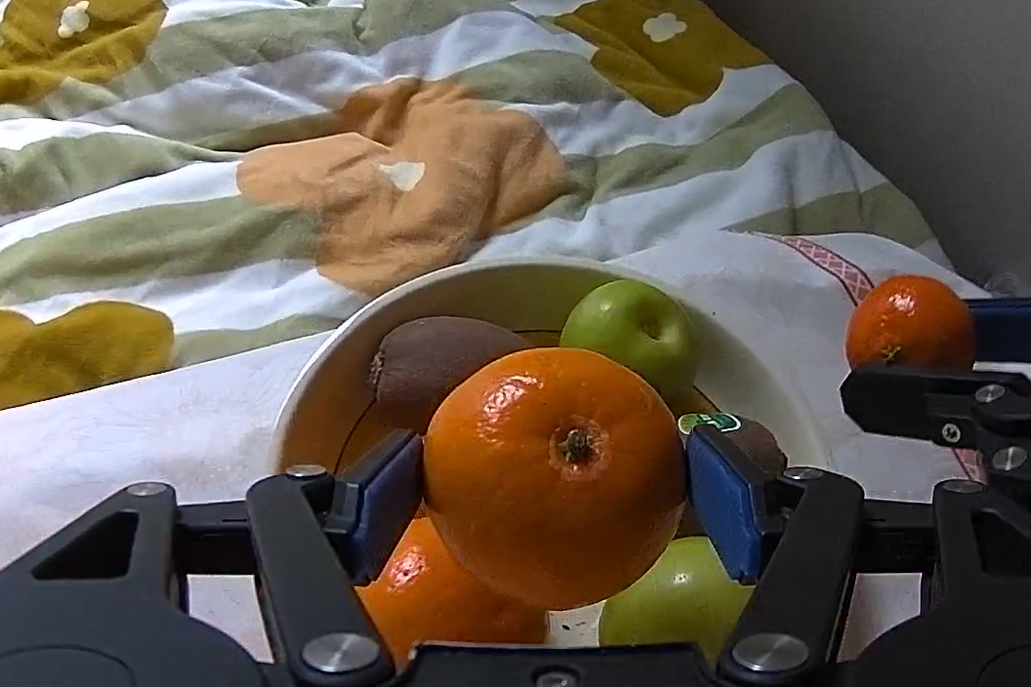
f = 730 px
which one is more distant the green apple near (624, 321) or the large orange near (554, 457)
The green apple is deeper.

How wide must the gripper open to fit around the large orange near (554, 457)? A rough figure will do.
I'd put it at 0.05 meters.

